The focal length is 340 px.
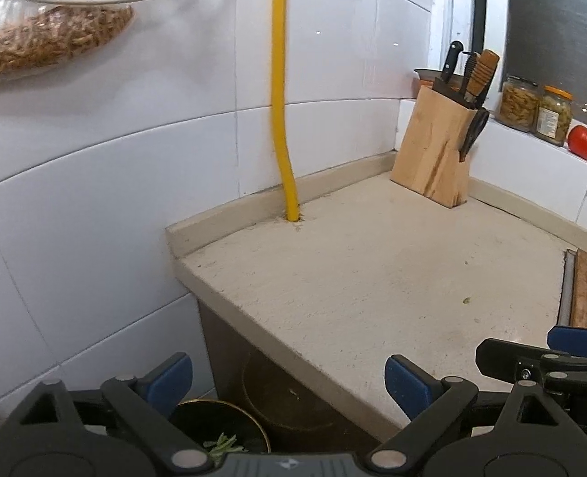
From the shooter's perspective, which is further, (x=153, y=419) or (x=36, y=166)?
(x=36, y=166)

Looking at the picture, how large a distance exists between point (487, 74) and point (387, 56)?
237mm

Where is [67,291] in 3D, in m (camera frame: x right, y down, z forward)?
(-0.269, 0.055, 0.336)

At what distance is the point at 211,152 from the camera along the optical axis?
1.404 feet

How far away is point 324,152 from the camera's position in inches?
23.57

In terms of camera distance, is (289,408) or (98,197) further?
(289,408)

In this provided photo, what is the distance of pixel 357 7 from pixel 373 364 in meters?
0.58

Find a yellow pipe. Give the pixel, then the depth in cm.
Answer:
[281,101], 45.7 cm

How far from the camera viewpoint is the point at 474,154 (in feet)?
2.10

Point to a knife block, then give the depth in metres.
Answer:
[436,155], 0.589 metres

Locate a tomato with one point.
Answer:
[581,141]

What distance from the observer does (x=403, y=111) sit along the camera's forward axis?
0.72 metres

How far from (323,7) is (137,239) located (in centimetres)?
44.7

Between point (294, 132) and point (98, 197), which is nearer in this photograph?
point (98, 197)

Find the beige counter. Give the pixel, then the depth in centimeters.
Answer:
(353, 282), 39.4 centimeters

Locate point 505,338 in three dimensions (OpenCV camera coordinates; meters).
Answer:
(0.238, 0.104, 0.313)

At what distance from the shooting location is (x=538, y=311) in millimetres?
351

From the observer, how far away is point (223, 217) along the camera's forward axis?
46.5cm

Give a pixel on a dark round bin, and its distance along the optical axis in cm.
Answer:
(240,411), 51.5 cm

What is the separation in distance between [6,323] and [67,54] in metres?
0.30

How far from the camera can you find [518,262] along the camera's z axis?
44.7 cm

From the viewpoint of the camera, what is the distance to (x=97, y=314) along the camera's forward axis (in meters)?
0.38
